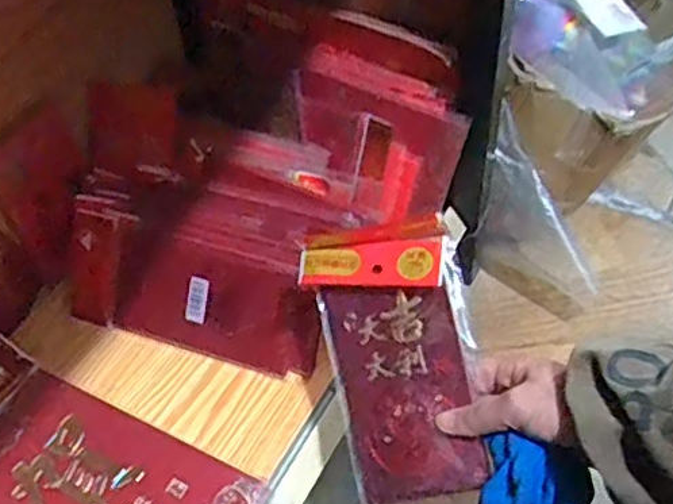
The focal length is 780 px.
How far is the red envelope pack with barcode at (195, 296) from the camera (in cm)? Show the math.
Opposite edges: (72, 253), (320, 326)
Physical size ≈ 22.0 cm
Size in the image = √((320 − 72)² + (326 − 253)²) = 259 px
Distance from the camera = focal length × physical size ÷ size in the image = 780 × 22.0 ÷ 259 = 66.3 cm
